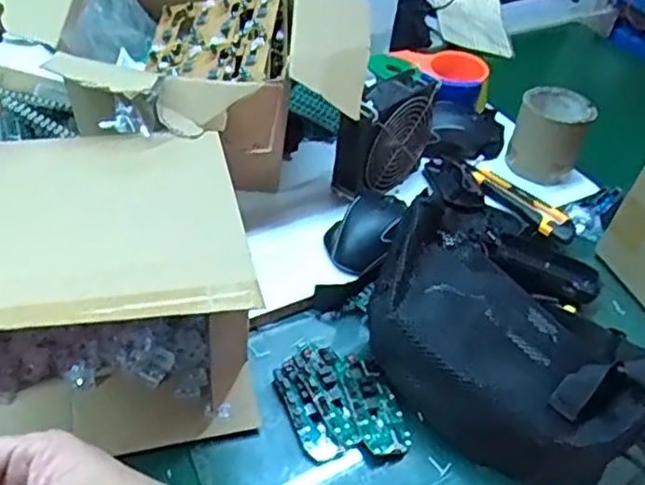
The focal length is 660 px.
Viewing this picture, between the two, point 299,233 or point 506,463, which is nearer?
point 506,463

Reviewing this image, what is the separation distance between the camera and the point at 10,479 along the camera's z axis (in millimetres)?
358

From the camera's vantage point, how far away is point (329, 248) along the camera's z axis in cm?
67.0

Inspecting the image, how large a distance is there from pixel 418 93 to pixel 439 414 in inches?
13.52

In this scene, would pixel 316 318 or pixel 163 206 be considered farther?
pixel 316 318

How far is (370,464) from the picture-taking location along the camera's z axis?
0.52 meters

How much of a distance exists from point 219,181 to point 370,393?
0.22 m

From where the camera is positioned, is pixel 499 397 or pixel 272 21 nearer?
pixel 499 397

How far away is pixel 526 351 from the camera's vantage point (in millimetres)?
556

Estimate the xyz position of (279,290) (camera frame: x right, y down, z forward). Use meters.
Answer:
(-0.042, 0.047, 0.643)

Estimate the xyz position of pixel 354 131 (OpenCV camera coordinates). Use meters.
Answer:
(0.033, -0.113, 0.678)

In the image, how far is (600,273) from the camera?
0.68 metres

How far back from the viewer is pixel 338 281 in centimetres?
63.6

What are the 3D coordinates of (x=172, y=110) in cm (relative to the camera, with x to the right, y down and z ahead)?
(-13.2, -11.7, 58.4)

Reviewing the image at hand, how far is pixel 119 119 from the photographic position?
550 mm

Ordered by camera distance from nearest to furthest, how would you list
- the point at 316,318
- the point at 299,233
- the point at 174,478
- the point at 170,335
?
the point at 174,478, the point at 170,335, the point at 316,318, the point at 299,233

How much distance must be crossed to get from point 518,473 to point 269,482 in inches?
7.49

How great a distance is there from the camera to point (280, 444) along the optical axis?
523 millimetres

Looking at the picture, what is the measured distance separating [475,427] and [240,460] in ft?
0.61

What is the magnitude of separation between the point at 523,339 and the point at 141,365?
0.32 metres

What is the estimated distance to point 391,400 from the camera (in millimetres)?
558

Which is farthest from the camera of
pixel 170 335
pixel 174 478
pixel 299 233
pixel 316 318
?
pixel 299 233

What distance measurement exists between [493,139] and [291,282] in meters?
0.37
